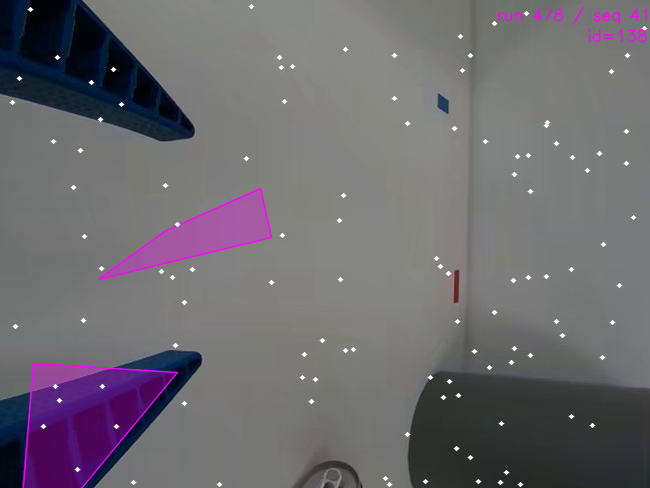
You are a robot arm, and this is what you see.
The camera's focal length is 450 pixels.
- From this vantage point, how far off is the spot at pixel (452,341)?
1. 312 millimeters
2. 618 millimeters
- 2
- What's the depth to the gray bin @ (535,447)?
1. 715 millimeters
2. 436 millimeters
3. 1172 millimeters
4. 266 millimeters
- 2
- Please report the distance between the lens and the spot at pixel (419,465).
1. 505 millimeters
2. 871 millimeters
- 1
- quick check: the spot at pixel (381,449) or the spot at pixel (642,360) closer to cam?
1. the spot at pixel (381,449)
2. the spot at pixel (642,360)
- 1
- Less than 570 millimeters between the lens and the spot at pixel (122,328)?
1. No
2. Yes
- 2
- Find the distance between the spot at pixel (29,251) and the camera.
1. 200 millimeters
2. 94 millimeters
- 1
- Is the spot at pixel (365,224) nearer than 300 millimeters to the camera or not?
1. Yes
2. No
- 2
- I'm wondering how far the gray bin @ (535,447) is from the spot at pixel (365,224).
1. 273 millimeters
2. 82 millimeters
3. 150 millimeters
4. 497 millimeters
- 1
